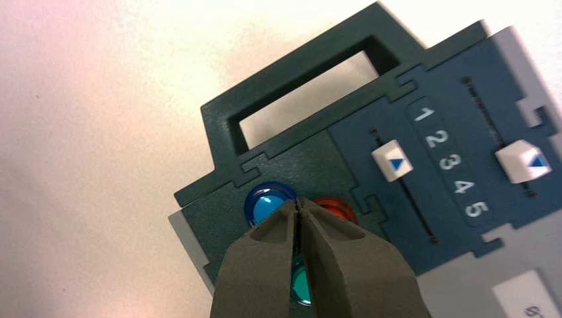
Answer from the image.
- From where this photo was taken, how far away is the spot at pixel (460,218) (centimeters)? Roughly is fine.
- ~15 centimeters.
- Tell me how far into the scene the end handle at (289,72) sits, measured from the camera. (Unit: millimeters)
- ~158 millimeters.
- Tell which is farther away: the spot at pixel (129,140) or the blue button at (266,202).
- The spot at pixel (129,140).
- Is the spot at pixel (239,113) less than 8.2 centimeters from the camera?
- No.
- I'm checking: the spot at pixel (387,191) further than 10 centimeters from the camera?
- Yes.
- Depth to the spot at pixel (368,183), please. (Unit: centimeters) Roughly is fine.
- ~16 centimeters.
